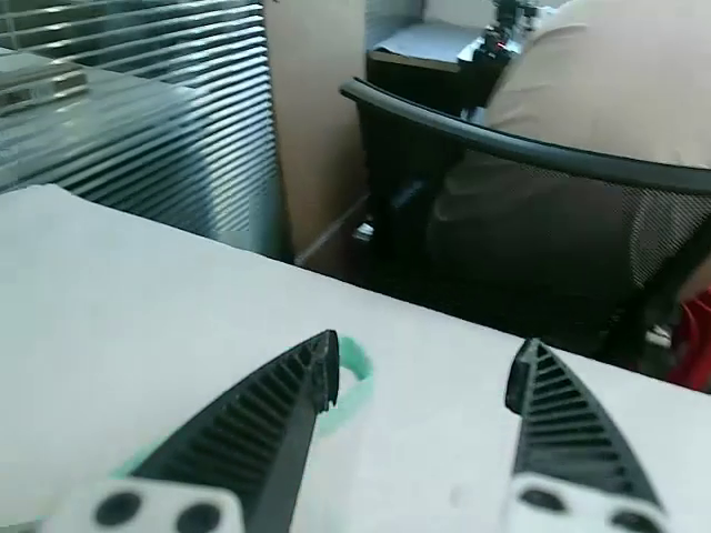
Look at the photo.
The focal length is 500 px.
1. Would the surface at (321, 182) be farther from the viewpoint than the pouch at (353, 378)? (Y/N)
Y
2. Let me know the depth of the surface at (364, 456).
40.4 cm
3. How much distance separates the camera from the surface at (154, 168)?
96.6 cm
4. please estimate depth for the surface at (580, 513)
7.4 cm
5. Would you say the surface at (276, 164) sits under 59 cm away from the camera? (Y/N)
N
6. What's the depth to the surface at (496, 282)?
77.8 cm
